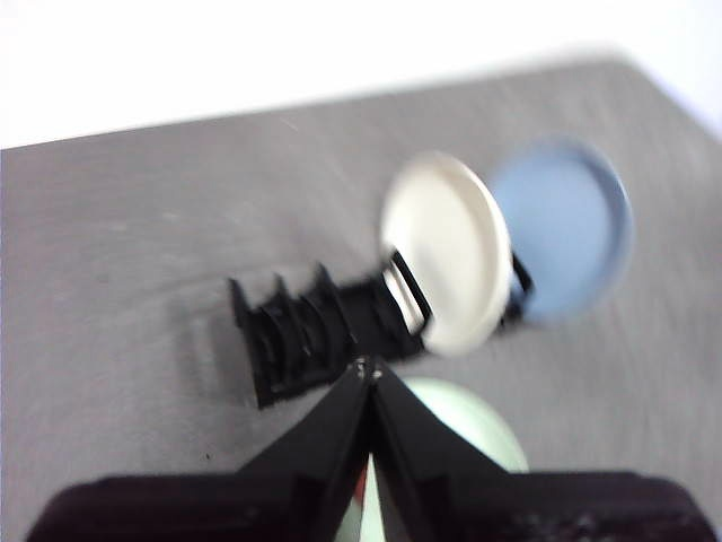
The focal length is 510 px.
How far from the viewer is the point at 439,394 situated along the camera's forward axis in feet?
1.838

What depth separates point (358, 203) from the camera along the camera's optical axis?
29.29 inches

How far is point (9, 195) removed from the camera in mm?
674

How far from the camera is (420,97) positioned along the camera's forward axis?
91.5 centimetres

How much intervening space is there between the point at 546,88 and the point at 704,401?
625mm

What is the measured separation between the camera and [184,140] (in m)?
0.779

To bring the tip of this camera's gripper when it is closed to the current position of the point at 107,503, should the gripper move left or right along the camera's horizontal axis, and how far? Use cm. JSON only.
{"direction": "left", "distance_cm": 2.7}

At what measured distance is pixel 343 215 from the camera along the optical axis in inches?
28.61

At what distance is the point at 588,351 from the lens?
63.0 cm

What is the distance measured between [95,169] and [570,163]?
631 mm

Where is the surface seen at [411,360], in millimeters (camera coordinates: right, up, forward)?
(48, -103, 593)

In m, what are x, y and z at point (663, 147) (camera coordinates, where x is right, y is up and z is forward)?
(0.517, 0.219, 0.906)

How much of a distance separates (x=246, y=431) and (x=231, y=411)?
27 mm

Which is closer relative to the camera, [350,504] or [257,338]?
[350,504]

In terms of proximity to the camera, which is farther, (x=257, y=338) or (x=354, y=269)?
(x=354, y=269)

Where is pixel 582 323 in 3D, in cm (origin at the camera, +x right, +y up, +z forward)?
(27.1, -6.6, 65.5)

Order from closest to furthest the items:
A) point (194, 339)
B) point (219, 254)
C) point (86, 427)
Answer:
point (86, 427) < point (194, 339) < point (219, 254)

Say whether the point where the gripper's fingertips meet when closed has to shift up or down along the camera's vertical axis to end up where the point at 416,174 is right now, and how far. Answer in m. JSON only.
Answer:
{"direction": "up", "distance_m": 0.138}

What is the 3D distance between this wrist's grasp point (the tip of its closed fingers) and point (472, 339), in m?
0.400

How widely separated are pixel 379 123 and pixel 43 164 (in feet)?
1.645

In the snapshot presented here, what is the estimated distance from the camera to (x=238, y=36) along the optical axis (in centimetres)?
73.5

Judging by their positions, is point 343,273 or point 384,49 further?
point 384,49

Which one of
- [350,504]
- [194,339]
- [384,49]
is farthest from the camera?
[384,49]

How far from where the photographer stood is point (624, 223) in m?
0.553

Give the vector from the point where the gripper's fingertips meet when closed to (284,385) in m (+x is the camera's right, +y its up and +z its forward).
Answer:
(-0.089, -0.092, 0.404)

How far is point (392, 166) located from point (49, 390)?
53.6 cm

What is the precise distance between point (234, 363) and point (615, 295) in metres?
0.500
